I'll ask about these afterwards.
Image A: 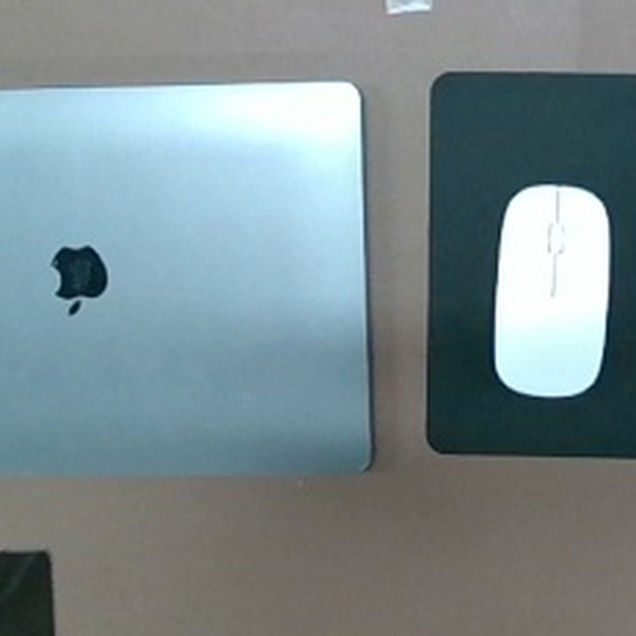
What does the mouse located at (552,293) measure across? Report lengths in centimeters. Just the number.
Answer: 5.9
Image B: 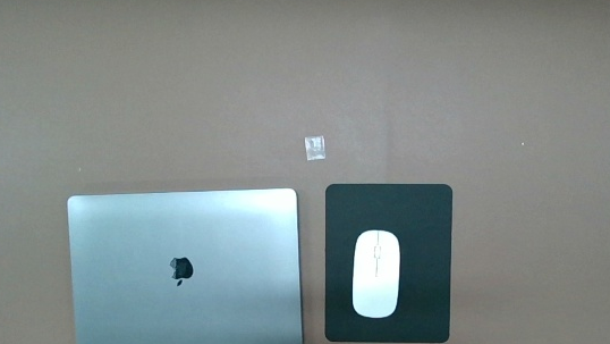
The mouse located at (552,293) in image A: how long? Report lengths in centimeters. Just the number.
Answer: 11.5
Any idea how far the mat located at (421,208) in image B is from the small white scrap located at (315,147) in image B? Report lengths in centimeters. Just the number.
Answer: 15.7
